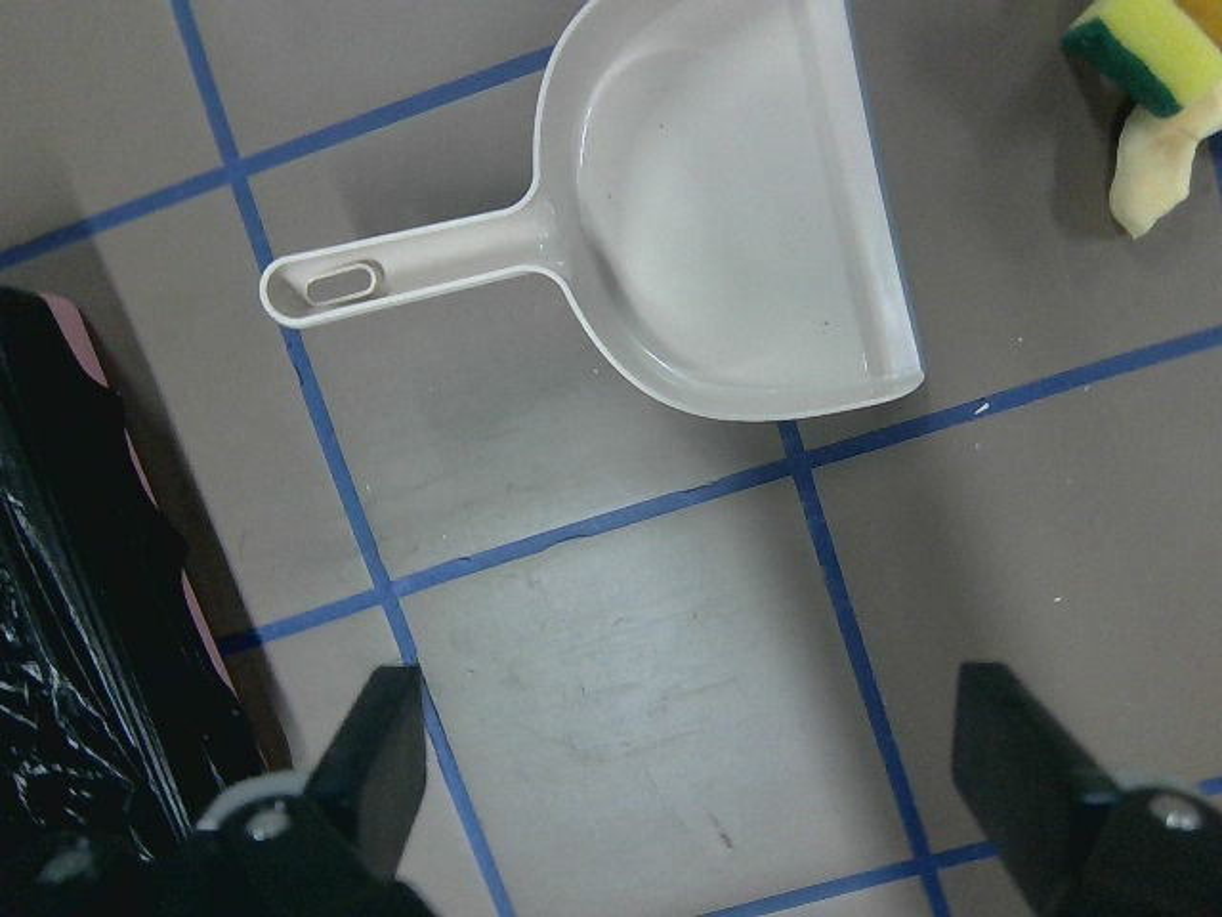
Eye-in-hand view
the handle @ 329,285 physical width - 0.029m.
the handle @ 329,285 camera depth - 0.382m.
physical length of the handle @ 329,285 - 0.129m.
